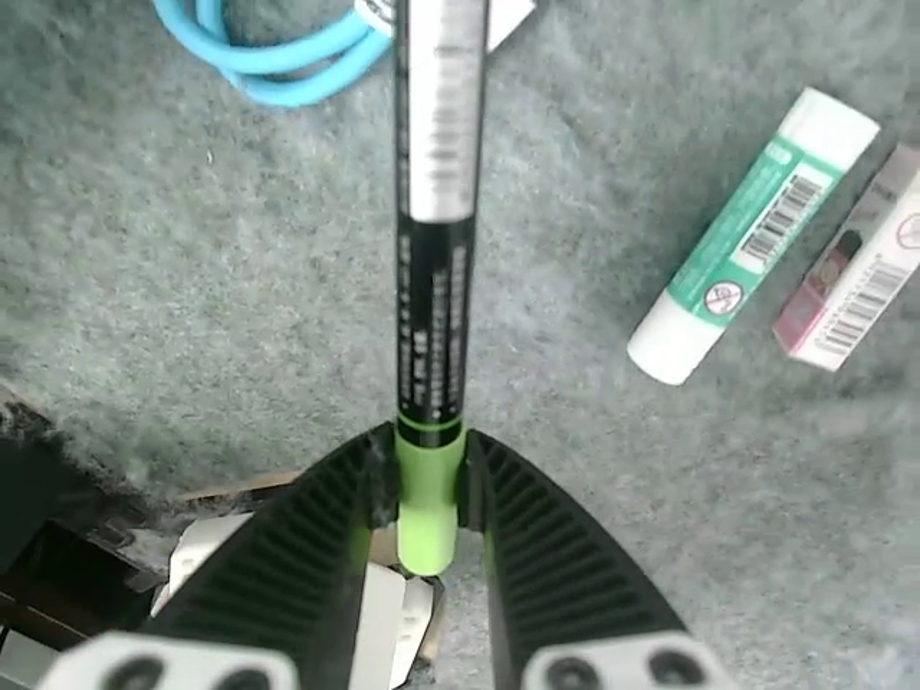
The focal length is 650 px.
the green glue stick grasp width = 0.02 m
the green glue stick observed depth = 0.16 m
